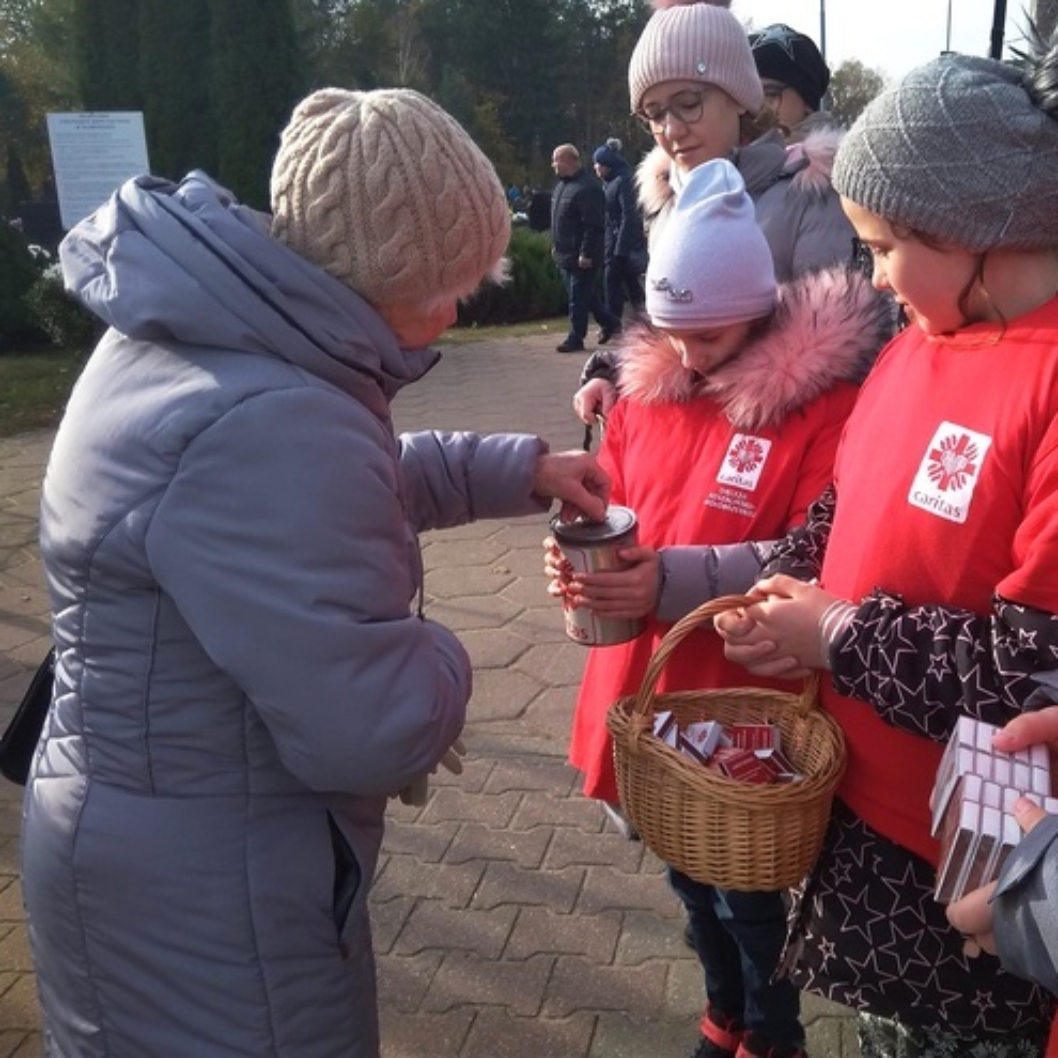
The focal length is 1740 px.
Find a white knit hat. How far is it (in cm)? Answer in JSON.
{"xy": [387, 197], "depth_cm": 156.3}
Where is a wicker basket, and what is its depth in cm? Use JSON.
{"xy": [714, 800], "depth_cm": 169.0}
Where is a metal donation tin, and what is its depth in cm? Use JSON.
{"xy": [597, 558], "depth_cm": 195.3}
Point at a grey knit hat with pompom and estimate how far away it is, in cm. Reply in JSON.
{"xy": [994, 139], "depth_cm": 164.1}
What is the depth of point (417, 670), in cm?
157.5
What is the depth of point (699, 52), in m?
2.60
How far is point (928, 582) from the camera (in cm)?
166.2
